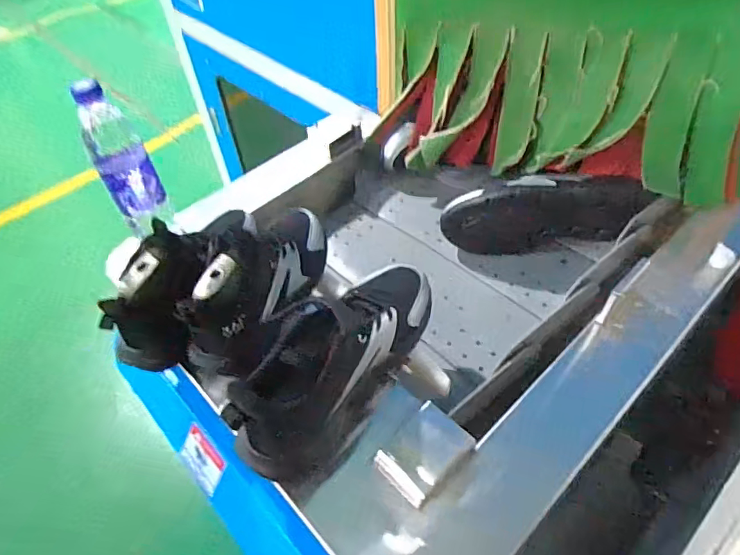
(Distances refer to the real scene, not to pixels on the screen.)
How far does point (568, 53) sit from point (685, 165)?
22.1 centimetres

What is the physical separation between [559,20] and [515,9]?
0.060m

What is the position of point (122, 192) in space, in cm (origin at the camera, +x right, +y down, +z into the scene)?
(-32.6, -11.1, 66.6)

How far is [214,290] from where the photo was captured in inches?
21.73

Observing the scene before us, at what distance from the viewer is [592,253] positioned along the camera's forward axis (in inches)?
29.37

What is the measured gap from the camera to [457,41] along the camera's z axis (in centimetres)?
74.1

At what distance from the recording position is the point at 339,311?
0.503 metres

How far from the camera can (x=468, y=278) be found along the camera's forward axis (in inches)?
29.02

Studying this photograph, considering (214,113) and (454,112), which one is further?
(214,113)

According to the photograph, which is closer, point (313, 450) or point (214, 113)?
point (313, 450)

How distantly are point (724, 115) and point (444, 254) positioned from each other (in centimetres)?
40.8

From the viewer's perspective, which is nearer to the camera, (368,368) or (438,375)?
(368,368)

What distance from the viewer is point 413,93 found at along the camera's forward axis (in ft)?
2.656

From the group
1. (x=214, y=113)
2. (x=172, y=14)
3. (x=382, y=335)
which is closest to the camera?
(x=382, y=335)

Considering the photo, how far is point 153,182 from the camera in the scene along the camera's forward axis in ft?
2.242

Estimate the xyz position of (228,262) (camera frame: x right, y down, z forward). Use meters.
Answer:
(-0.155, -0.017, 0.560)

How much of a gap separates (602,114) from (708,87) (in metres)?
0.127

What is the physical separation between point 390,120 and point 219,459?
563mm

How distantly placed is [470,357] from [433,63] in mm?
443

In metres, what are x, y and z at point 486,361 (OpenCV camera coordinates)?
(0.149, 0.107, 0.661)

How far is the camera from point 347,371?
0.497 meters

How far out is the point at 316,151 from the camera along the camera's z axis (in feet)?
2.783

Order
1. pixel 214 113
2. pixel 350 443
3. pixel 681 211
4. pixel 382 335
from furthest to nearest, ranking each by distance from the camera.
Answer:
pixel 214 113
pixel 681 211
pixel 350 443
pixel 382 335
